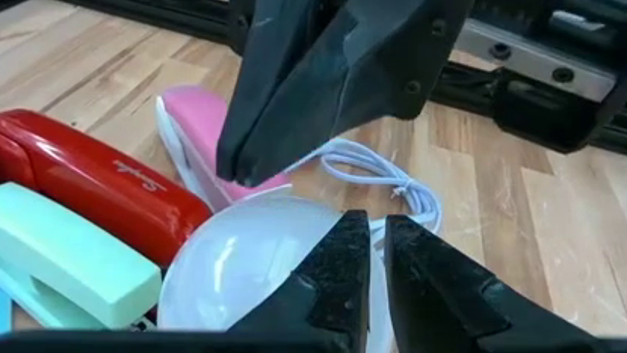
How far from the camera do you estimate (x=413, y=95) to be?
14.9 cm

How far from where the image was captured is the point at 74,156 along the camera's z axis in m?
0.254

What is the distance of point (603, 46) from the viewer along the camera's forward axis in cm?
14.2

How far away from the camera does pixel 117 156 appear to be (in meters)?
0.258

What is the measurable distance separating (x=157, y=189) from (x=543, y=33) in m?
0.182

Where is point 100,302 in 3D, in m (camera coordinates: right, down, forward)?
(-0.087, 0.051, 0.203)

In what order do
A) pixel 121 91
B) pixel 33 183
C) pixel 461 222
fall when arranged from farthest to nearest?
pixel 121 91 > pixel 461 222 > pixel 33 183

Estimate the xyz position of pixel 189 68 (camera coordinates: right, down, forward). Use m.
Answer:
(-0.117, -0.103, 0.460)

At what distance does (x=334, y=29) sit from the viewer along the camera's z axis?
11.7 cm

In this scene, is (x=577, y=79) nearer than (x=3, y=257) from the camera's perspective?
Yes

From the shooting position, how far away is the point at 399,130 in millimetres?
453

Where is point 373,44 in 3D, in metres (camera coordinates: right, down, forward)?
(0.015, -0.032, 0.118)

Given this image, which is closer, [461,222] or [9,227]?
[9,227]

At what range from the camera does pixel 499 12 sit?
0.145m

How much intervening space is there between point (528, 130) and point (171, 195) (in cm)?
16.3

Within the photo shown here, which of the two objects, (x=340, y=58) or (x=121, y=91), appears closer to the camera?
(x=340, y=58)

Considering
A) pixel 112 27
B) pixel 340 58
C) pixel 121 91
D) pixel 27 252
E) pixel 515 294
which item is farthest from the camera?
pixel 112 27

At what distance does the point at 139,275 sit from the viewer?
8.31 inches

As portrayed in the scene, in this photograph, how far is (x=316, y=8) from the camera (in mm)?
131

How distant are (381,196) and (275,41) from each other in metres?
0.267

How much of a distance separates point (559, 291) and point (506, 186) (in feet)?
0.355

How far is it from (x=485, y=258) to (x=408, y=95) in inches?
9.03
